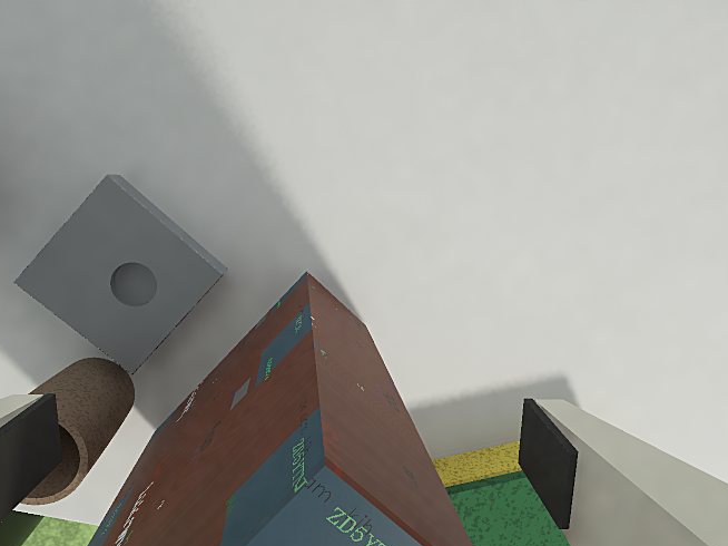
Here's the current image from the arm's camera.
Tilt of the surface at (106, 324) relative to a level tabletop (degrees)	0°
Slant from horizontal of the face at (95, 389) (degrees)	89°
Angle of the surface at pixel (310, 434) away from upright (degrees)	0°
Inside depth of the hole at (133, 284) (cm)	0.6 cm
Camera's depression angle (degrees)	79°
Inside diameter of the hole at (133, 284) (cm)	2.0 cm
